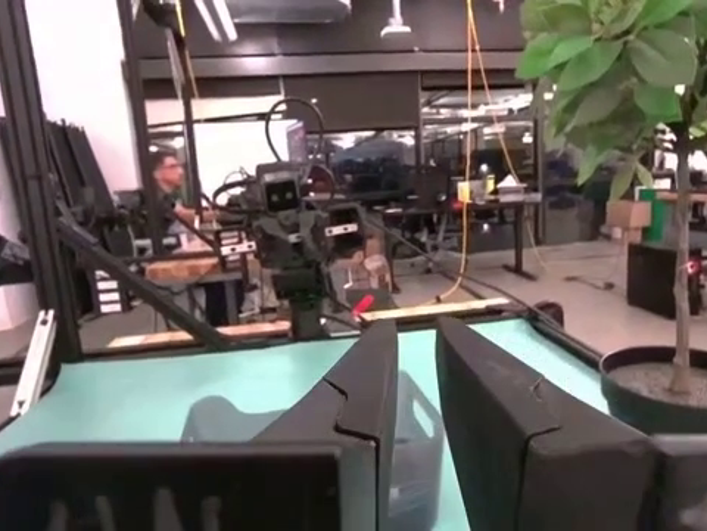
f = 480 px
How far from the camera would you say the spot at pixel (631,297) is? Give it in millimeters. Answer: 3347 millimeters
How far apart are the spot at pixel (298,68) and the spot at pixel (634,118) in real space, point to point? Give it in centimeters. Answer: 460.3 centimeters
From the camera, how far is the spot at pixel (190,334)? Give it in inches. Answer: 29.5 inches
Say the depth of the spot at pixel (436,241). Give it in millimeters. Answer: 4617 millimeters
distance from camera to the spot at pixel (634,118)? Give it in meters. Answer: 0.305 meters
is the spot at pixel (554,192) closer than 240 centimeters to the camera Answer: No
